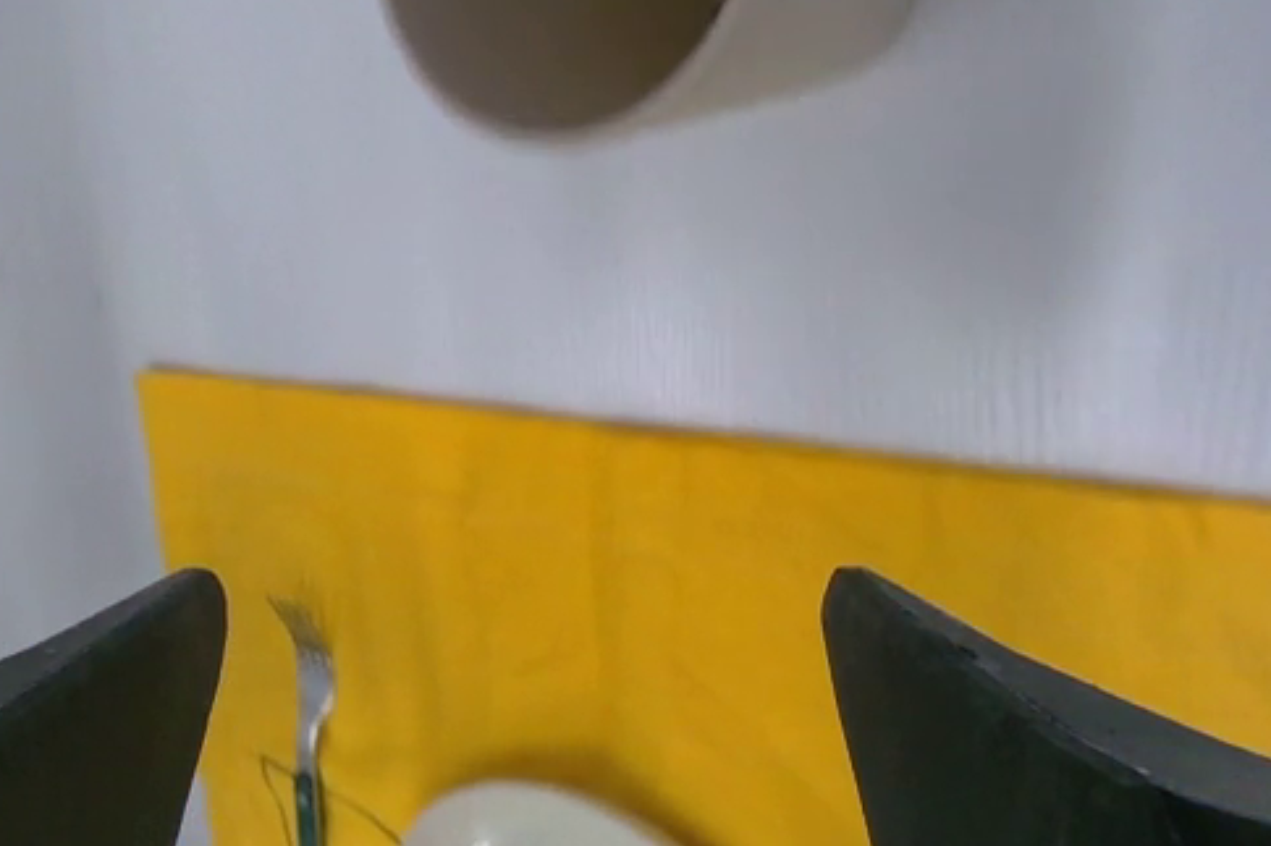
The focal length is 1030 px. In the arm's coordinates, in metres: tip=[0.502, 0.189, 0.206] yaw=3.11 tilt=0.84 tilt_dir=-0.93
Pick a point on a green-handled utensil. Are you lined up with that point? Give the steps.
Green-handled utensil: pixel (305, 635)
Going straight down, the gripper lands at: (889, 387)
Gap right in the image ≈ -0.257 m
Gap up in the image ≈ -0.149 m
Image right, in the arm's axes = (cos(yaw), sin(yaw)) = (cos(3.11), sin(3.11)) = (-1.000, 0.032)
Image up, in the arm's axes = (-sin(yaw), cos(yaw)) = (-0.032, -1.000)
Move = gap right * image right + gap up * image up = -0.257 * (-1.000, 0.032) + (-0.149) * (-0.032, -1.000) = (0.262, 0.141) m
New position = tip + move = (0.502, 0.189) + (0.262, 0.141) = (0.764, 0.330) m
Length of the move = sqrt(0.262^2 + 0.141^2) = 0.298 m
Lined up (within 0.02 m)? 0.298 >= 0.02, so no
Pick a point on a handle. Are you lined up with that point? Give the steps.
Handle: pixel (313, 839)
Going straight down, the gripper lands at: (889, 387)
Gap right in the image ≈ -0.266 m
Gap up in the image ≈ -0.265 m
Image right, in the arm's axes = (cos(yaw), sin(yaw)) = (cos(3.11), sin(3.11)) = (-1.000, 0.032)
Image up, in the arm's axes = (-sin(yaw), cos(yaw)) = (-0.032, -1.000)
Move = gap right * image right + gap up * image up = -0.266 * (-1.000, 0.032) + (-0.265) * (-0.032, -1.000) = (0.274, 0.256) m
New position = tip + move = (0.502, 0.189) + (0.274, 0.256) = (0.776, 0.445) m
Length of the move = sqrt(0.274^2 + 0.256^2) = 0.375 m
Lined up (within 0.02 m)? 0.375 >= 0.02, so no
